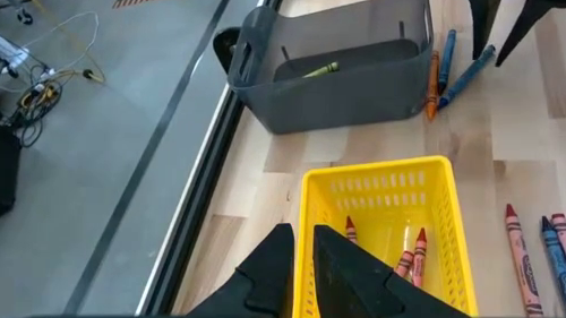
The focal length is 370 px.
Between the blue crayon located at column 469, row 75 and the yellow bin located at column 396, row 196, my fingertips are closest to the yellow bin.
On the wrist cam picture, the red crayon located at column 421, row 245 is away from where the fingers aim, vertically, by 94mm down.
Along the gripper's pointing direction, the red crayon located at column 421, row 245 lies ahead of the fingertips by 158mm.
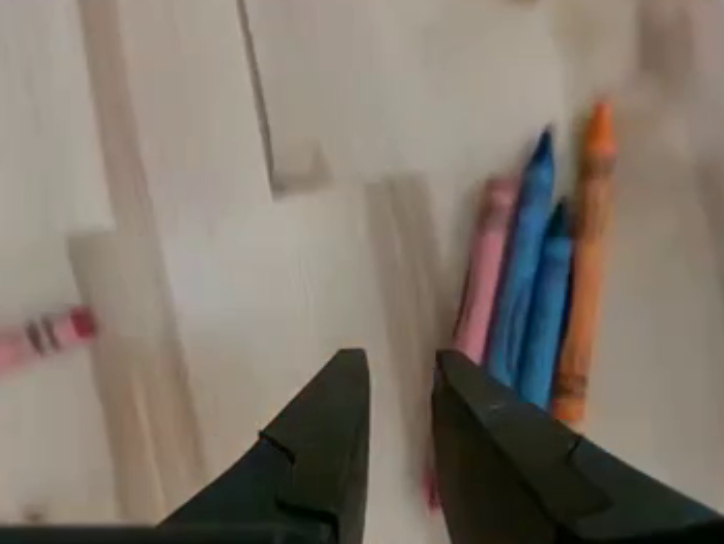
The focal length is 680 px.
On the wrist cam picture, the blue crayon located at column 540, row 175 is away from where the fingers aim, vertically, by 16mm up.
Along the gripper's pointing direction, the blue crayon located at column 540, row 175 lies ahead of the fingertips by 91mm.
